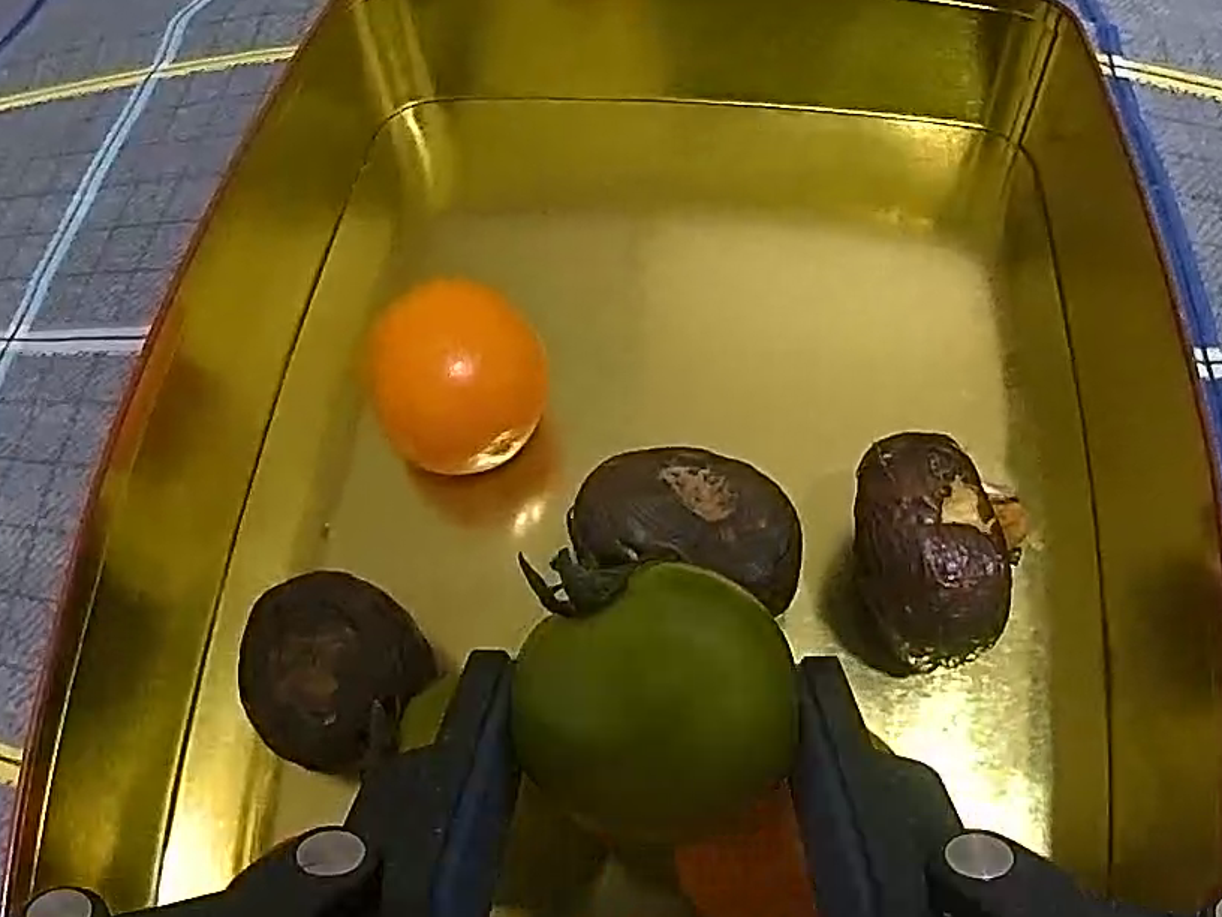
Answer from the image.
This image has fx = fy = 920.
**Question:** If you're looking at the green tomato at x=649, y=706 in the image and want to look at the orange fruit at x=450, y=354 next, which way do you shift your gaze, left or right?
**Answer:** Left.

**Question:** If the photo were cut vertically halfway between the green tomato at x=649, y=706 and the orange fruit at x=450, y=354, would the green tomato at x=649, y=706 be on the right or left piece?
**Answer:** Right.

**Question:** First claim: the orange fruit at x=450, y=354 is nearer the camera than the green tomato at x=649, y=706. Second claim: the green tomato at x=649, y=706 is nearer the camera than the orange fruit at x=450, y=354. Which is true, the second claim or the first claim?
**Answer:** The second claim.

